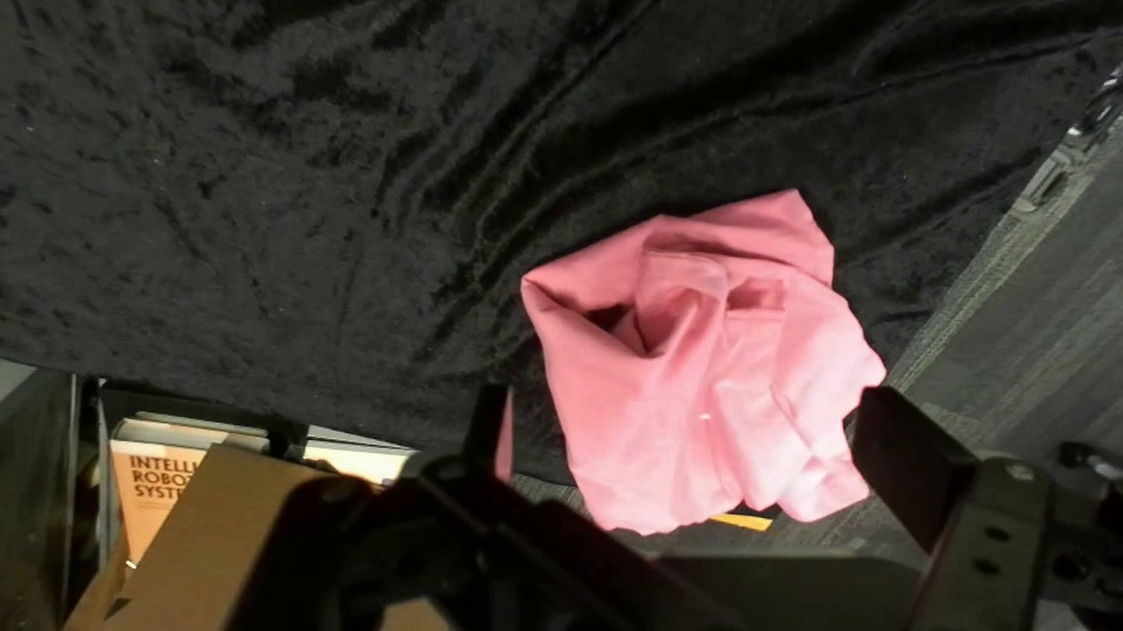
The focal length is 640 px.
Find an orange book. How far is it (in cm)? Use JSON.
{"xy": [153, 499], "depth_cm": 87.7}
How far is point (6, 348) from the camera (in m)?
0.347
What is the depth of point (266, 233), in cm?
31.8
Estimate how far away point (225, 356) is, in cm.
35.5
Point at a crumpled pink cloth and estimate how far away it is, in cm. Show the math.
Pixel: (705, 377)
Opposite edges: (557, 418), (863, 333)
Size in pixels = sqrt((863 - 557)**2 + (418 - 333)**2) = 318 px
Physical size ~ 16.8 cm
Distance = focal length * physical size / size in pixels = 640 * 16.8 / 318 = 33.8 cm
